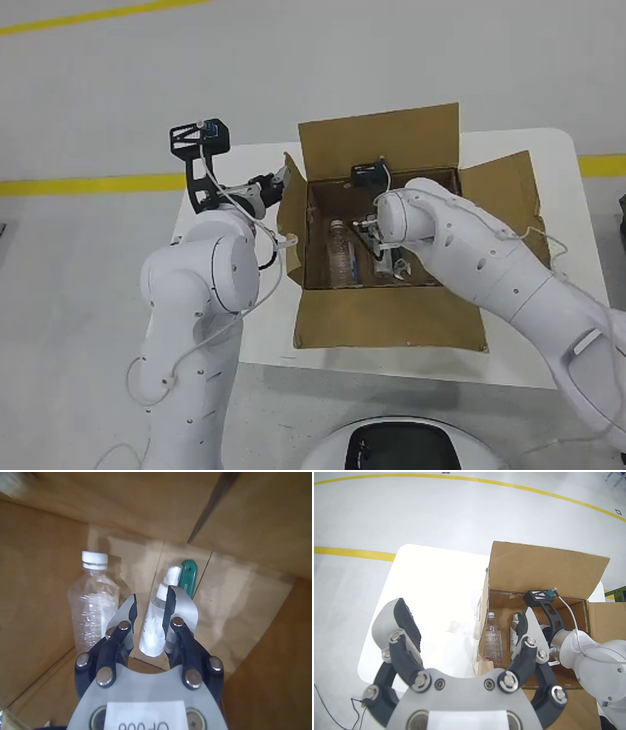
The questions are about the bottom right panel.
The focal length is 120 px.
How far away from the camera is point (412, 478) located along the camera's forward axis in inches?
59.89

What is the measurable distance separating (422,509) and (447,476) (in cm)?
73.2

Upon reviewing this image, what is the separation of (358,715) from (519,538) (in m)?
2.295

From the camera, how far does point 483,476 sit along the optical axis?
155.9cm

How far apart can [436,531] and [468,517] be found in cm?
42.6

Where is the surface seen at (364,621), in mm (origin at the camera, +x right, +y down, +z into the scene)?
(-939, 182, 1025)

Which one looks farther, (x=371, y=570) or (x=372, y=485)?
(x=372, y=485)

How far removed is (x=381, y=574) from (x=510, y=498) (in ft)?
6.023

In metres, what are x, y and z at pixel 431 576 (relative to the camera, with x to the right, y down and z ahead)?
(-0.149, -0.111, 0.500)

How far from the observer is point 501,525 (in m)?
1.331

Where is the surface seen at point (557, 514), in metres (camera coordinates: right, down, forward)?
(1.204, -1.154, 1.417)

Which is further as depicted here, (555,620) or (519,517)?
(519,517)

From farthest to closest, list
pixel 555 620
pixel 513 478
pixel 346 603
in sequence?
pixel 513 478
pixel 346 603
pixel 555 620

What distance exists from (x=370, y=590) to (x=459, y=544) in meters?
1.008

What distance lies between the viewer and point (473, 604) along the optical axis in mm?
474

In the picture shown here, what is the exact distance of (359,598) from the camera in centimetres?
107.7

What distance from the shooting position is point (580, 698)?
23.8 centimetres

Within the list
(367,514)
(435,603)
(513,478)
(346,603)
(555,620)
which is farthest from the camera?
(513,478)

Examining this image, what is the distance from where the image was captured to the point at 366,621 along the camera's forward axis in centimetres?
102.6

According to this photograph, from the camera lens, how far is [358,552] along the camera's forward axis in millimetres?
1205

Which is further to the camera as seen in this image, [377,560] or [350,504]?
[350,504]

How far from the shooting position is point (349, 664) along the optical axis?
932 mm

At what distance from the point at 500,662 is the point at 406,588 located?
0.457 m
